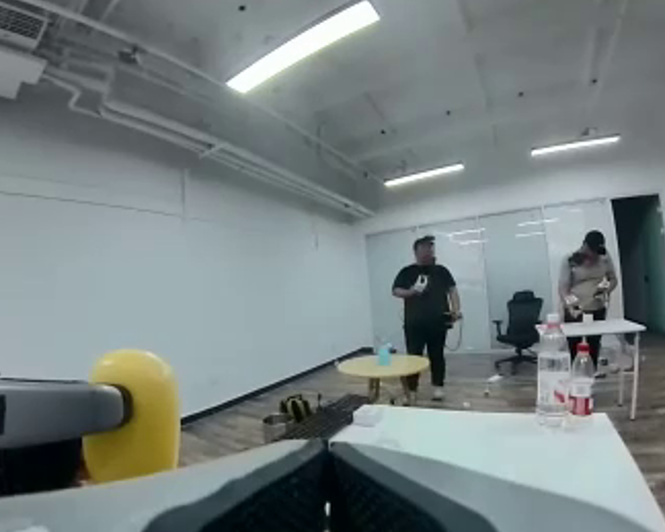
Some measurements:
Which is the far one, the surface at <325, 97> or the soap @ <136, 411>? The surface at <325, 97>
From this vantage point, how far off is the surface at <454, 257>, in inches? About 202.5 inches
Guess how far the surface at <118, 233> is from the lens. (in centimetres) About 240.8 centimetres
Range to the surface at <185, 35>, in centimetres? About 236.0 centimetres
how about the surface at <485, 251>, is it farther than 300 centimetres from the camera Yes
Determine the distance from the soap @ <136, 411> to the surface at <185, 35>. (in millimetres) About 3378 millimetres
